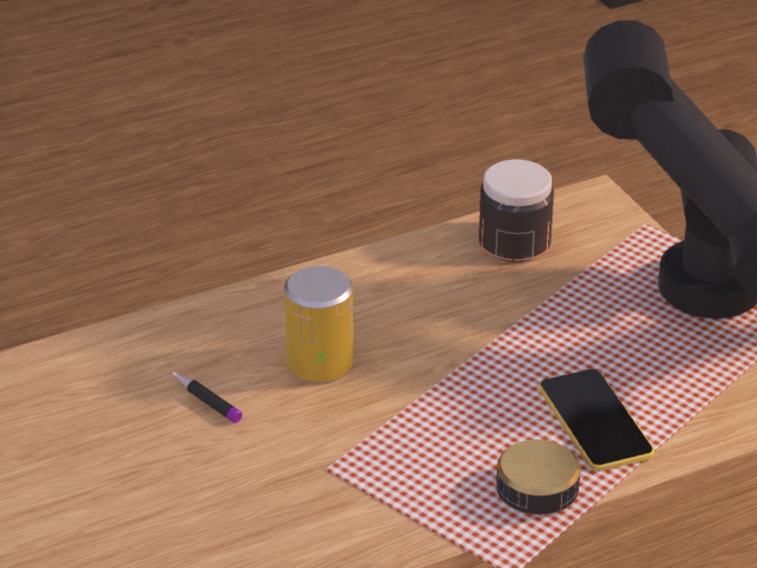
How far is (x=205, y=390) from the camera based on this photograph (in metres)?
2.337

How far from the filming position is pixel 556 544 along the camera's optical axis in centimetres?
347.5

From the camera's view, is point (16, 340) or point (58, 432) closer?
point (58, 432)

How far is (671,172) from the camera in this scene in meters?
2.309

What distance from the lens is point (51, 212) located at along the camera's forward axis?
4224 millimetres

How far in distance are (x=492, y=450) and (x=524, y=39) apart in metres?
2.588

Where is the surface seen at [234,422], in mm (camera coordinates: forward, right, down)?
(2312, -154, 148)

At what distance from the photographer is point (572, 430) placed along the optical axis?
7.517 ft

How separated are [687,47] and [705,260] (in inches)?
92.88

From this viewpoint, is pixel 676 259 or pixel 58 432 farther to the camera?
pixel 676 259

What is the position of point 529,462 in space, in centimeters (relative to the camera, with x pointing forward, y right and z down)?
(221.0, 15.4, 18.2)

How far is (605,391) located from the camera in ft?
7.687

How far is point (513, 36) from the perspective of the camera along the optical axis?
15.645ft

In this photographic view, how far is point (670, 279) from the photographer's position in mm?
2463

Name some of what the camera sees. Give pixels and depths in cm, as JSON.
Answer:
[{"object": "can", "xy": [537, 477], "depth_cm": 219.1}]

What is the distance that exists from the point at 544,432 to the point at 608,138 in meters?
2.203

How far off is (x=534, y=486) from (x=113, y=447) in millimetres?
449

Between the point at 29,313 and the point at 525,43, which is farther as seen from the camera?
the point at 525,43
